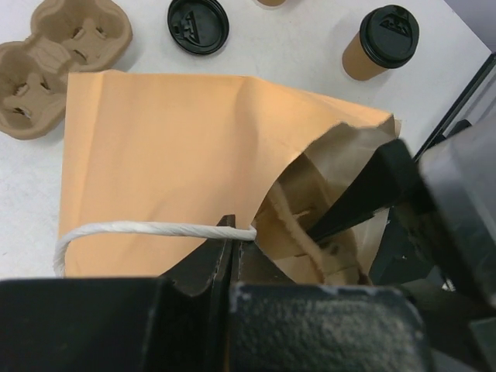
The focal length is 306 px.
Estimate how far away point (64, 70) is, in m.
0.377
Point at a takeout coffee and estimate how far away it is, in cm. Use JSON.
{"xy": [379, 45], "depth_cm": 42.2}
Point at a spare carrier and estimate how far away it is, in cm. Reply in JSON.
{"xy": [54, 39], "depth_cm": 39.2}
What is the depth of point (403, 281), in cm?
50.6
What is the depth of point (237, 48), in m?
0.484
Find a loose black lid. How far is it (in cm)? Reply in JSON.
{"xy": [197, 16], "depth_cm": 45.8}
